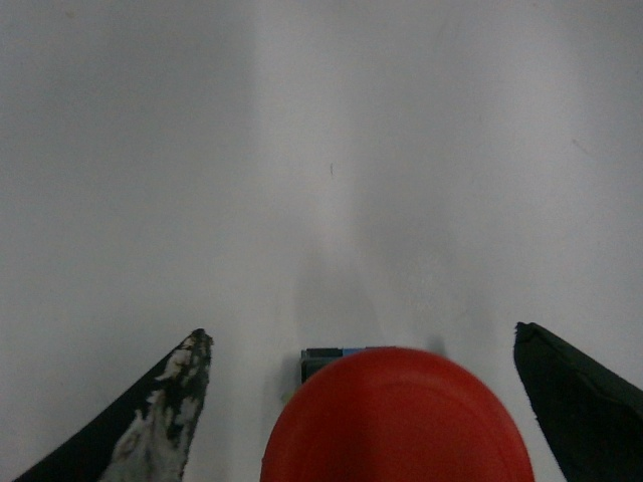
Point (400, 62) — depth? [centimetres]

15.5 centimetres.

please estimate depth for point (74, 312)
[centimetres]

12.2 centimetres.

How far does point (350, 381) sit from point (372, 158)? [centimetres]

9.2 centimetres.

What's the depth to point (350, 381)? [centimetres]

7.0 centimetres.

Could you work out the distance between point (627, 84) and point (400, 62)? [centimetres]

9.1 centimetres.

Point (74, 312) is how far from point (369, 83)? [centimetres]

12.4 centimetres.

From this vantage point, how far off is point (369, 83)? [centimetres]

15.1 centimetres.

